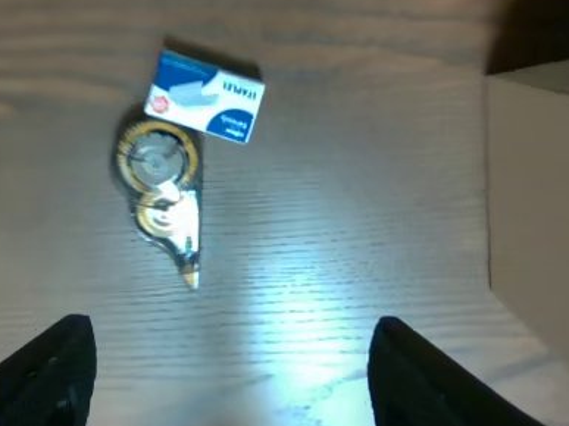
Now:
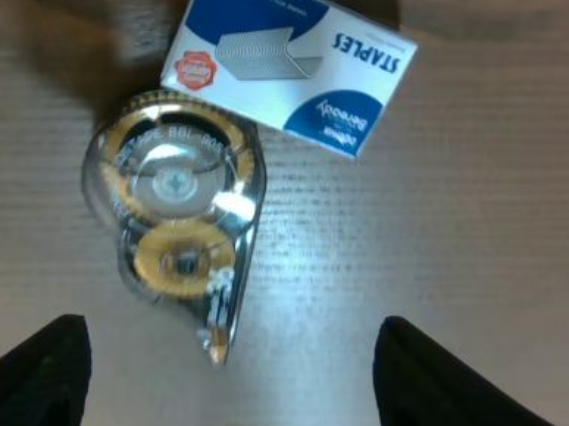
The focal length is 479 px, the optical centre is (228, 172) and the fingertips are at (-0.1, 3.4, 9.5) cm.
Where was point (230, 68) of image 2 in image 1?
[176, 102]
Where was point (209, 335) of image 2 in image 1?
[181, 266]
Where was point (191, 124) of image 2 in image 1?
[162, 132]
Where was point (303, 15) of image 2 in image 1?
[206, 75]
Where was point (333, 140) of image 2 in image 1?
[231, 135]
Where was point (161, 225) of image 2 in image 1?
[151, 189]
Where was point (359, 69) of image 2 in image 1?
[237, 98]
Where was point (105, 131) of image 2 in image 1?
[119, 141]
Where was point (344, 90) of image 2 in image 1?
[232, 109]
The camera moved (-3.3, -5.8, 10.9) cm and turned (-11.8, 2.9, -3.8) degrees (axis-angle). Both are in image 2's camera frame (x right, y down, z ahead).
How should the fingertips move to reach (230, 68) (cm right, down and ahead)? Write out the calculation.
Match in image 1: (176, 102)
Lens distortion: small
Corrected for the turn = (176, 102) rotated by (11.8, -2.9, 3.8) degrees = (156, -9)
Disparity in y = -9 - 68 = -77 px
Pixels from centre = -9 - 172 = -181 px
Depth = (focal length · move down - pixels from centre · move ahead) / disparity = (479 · (-5.8) - (-181) · 10.9) / (-77) = (-2778.2 - (-1972.9)) / (-77) = -805.3 / (-77) = 10.5 cm
Right of the camera = (x - centre x) · depth / focal length = (230 - 228) · 10.5 / 479 = 0.0 cm
Down from the camera = (y - centre y) · depth / focal length = (68 - 172) · 10.5 / 479 = -2.3 cm
Offset = (right, down, depth) - fingertips = (0.0, -2.3, 10.5) - (-0.1, 3.4, 9.5) = (0.1, -5.7, 1.0) cm
If I closed now, would that point be between the fingertips? no
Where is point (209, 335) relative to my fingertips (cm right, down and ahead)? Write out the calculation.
Match in image 1: (181, 266)
Lens distortion: small
Corrected for the turn = (181, 266) rotated by (11.8, -2.9, 3.8) degrees = (155, 162)
Disparity in y = 162 - 335 = -173 px
Pixels from centre = 162 - 172 = -10 px
Depth = (focal length · move down - pixels from centre · move ahead) / disparity = (479 · (-5.8) - (-10) · 10.9) / (-173) = (-2778.2 - (-109)) / (-173) = -2669.2 / (-173) = 15.4 cm
Right of the camera = (x - centre x) · depth / focal length = (209 - 228) · 15.4 / 479 = -0.6 cm
Down from the camera = (y - centre y) · depth / focal length = (335 - 172) · 15.4 / 479 = 5.2 cm
Offset = (right, down, depth) - fingertips = (-0.6, 5.2, 15.4) - (-0.1, 3.4, 9.5) = (-0.5, 1.8, 5.9) cm
If I closed now, would that point be between the fingertips? no
